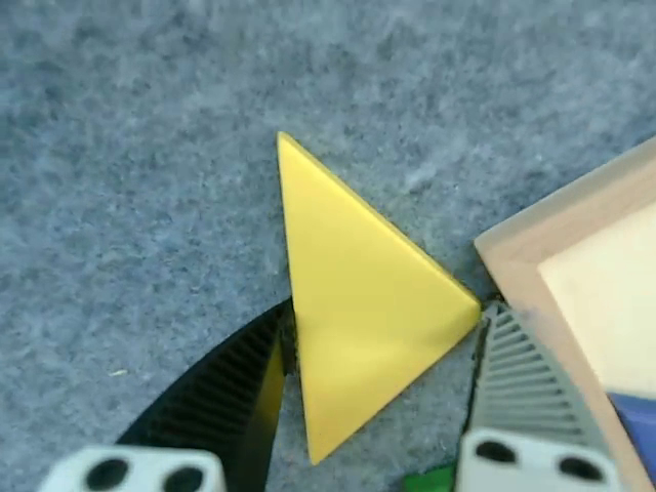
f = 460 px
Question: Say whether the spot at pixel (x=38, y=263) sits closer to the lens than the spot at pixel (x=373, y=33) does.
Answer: Nope.

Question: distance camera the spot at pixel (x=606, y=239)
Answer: 109 millimetres.

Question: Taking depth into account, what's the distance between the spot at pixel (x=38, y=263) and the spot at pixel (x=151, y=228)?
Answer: 32 millimetres.

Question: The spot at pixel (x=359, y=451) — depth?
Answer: 145 millimetres.

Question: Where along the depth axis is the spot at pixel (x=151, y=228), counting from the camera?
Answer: 112 millimetres.

